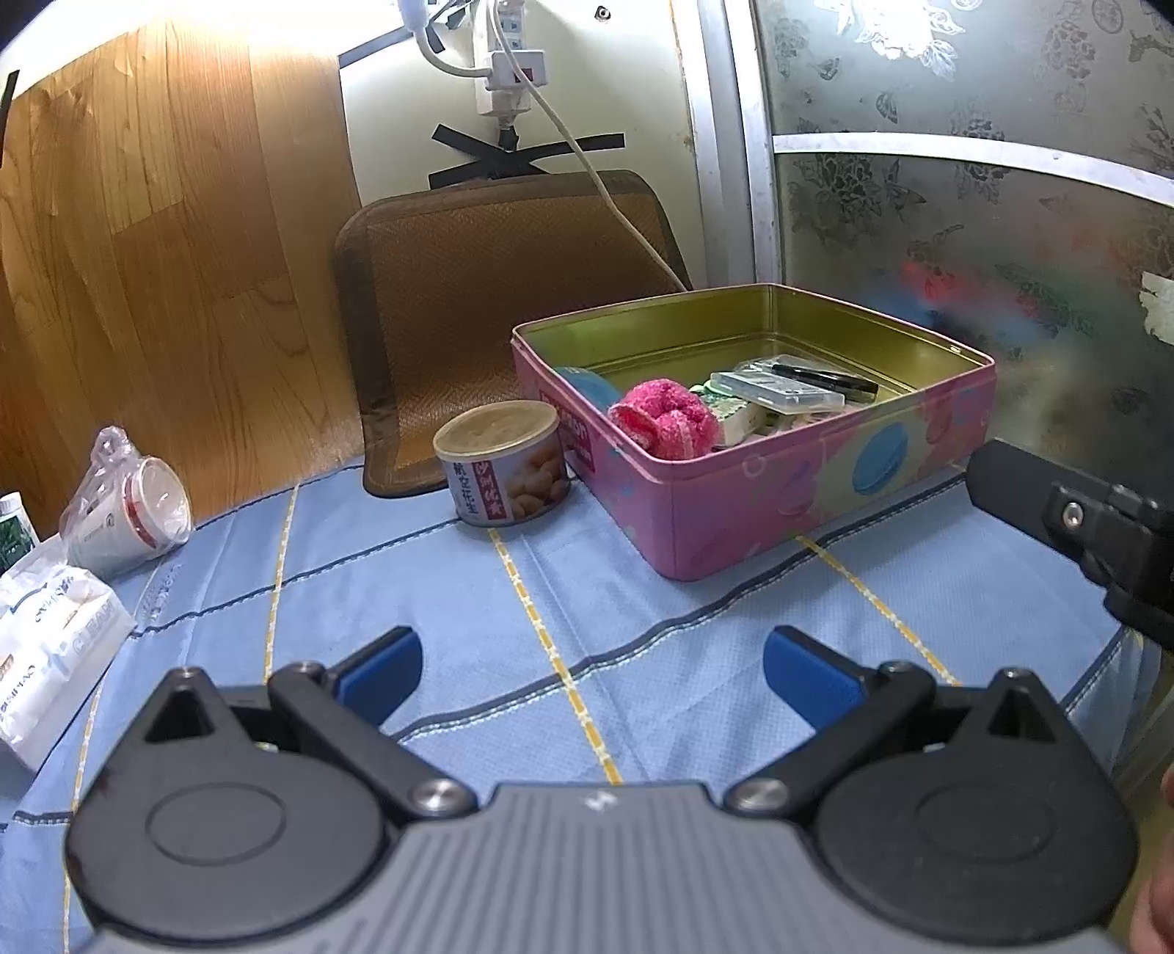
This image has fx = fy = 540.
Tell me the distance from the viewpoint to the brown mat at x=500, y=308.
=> 53.1 cm
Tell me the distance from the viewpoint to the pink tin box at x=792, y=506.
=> 28.6 cm
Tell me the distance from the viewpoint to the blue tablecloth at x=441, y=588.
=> 31.0 cm
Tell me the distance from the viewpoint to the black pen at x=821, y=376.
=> 38.0 cm
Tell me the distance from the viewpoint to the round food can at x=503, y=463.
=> 33.3 cm
